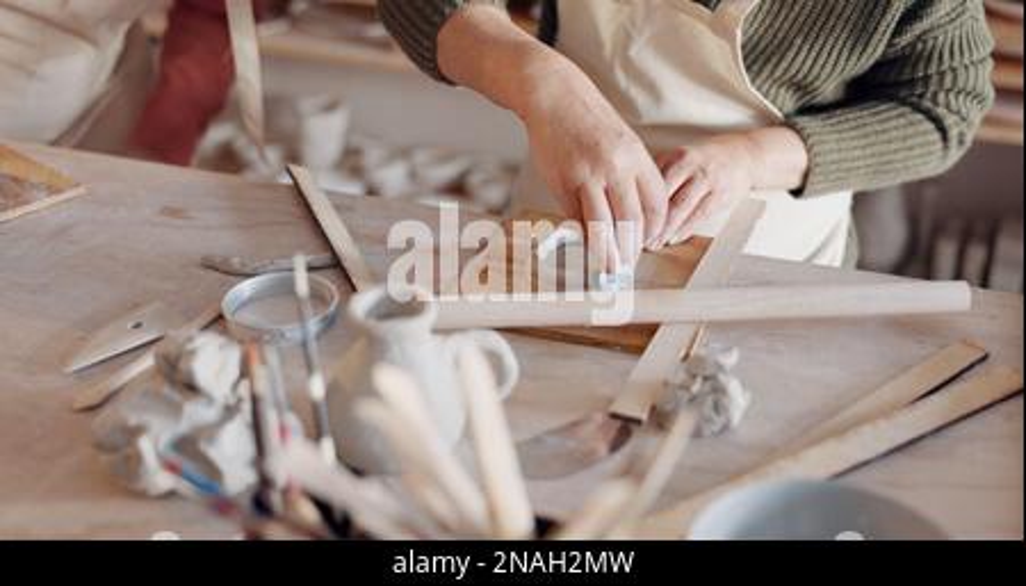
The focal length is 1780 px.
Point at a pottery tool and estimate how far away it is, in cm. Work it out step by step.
Location: (705, 304)
Edges: (441, 313), (970, 295)
Span in pixels = √((970 - 441)² + (313 - 295)²) = 529 px
Real span ≈ 44.6 cm
Distance = focal length × real span / span in pixels = 1780 × 44.6 / 529 = 150.1 cm
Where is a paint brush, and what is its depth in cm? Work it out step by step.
Location: (313, 363)
Edges: (297, 256), (329, 461)
Span in pixels = √((329 - 297)² + (461 - 256)²) = 207 px
Real span ≈ 13.7 cm
Distance = focal length × real span / span in pixels = 1780 × 13.7 / 207 = 117.8 cm
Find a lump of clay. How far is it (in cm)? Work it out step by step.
Location: (181, 418)
Edges: (115, 477), (240, 365)
Span in pixels = √((240 - 115)² + (477 - 365)²) = 168 px
Real span ≈ 12.0 cm
Distance = focal length × real span / span in pixels = 1780 × 12.0 / 168 = 127.1 cm
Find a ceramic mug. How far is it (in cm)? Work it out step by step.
Location: (411, 356)
Edges: (331, 427), (493, 331)
Span in pixels = √((493 - 331)² + (427 - 331)²) = 188 px
Real span ≈ 13.4 cm
Distance = focal length × real span / span in pixels = 1780 × 13.4 / 188 = 126.9 cm
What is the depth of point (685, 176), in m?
1.648
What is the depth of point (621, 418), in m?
1.381
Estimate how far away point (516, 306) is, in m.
1.499
